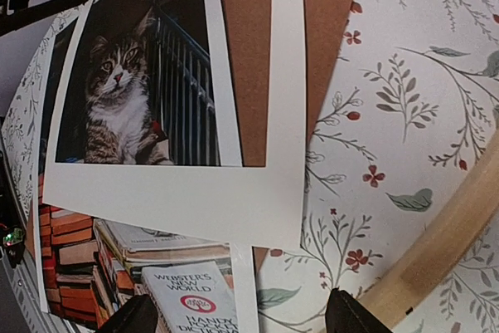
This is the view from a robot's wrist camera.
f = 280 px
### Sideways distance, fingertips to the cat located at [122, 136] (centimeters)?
It's 10.1 cm left.

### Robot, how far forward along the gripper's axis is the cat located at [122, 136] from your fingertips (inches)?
I'd say 6.5 in.

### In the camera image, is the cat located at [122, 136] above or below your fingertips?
In the camera image, the cat located at [122, 136] is above the fingertips.

